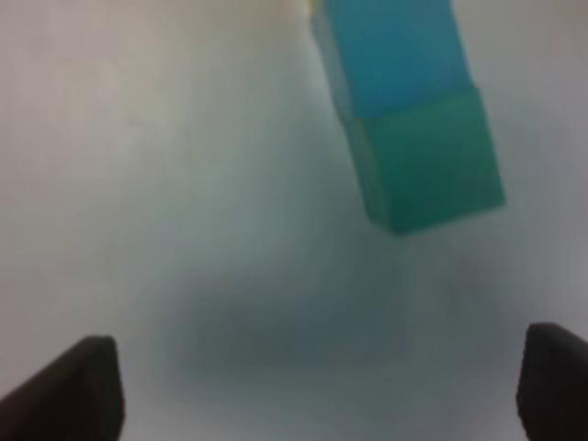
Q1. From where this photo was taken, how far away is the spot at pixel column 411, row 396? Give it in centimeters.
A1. I'd say 24.0 centimeters.

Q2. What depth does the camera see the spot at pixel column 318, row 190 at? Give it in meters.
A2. The camera is 0.225 meters from the spot at pixel column 318, row 190.

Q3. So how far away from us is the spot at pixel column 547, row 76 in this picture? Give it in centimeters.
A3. It's about 23.6 centimeters away.

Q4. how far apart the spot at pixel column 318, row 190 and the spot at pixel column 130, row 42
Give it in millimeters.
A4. Straight line: 90 millimeters.

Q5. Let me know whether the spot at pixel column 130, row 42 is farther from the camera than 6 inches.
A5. Yes.

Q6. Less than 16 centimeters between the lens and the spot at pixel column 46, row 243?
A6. No.

